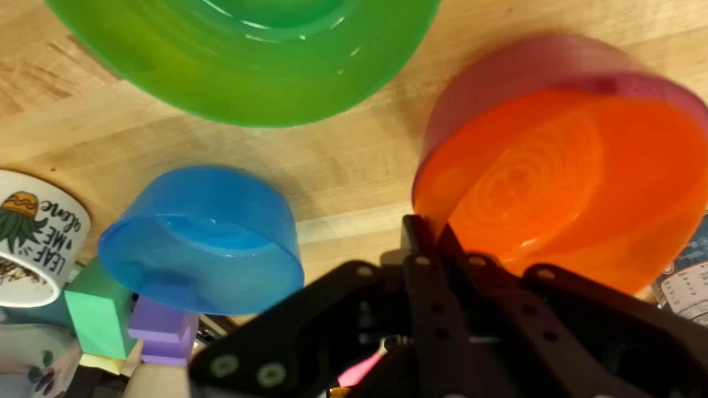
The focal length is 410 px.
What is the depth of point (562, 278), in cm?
11.7
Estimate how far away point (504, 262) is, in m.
0.218
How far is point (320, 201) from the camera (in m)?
0.265
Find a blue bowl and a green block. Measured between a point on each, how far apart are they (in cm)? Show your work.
Blue bowl: at (197, 247), depth ≈ 30.4 cm
Green block: at (99, 300), depth ≈ 30.0 cm
Offset across the image ≈ 8.1 cm
Depth offset = 30.4 - 30.0 = 0.4 cm
Straight-line distance = sqrt(offset across the image^2 + depth offset^2) = sqrt(8.1^2 + 0.4^2) = 8.1 cm
